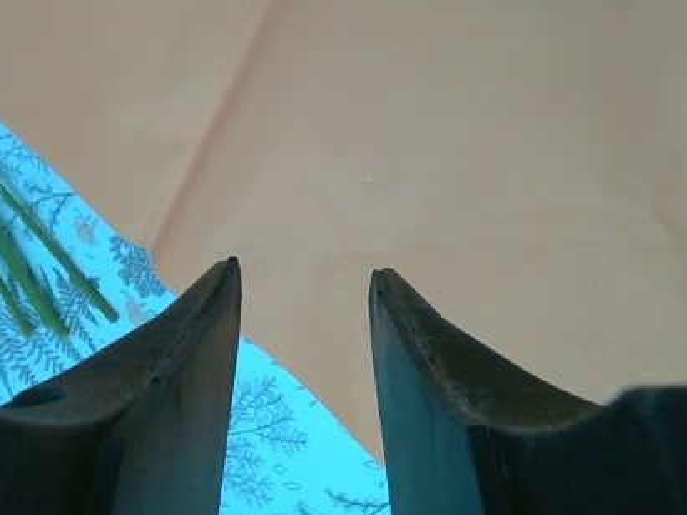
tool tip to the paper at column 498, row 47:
153 mm
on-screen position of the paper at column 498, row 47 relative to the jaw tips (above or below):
above
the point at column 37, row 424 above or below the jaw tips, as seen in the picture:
below
